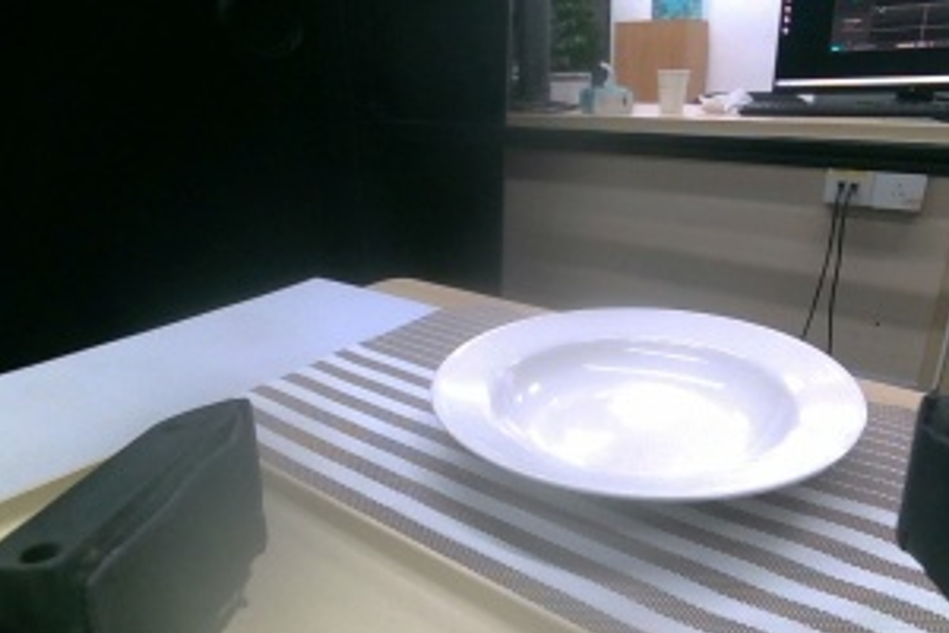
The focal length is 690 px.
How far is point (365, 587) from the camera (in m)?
0.263
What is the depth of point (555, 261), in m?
1.753
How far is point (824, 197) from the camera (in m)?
1.348
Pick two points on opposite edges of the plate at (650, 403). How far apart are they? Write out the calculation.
True size: about 20.2 cm
Opposite edges: (434, 403), (865, 403)
Apparent size = 865 - 434 = 431 px
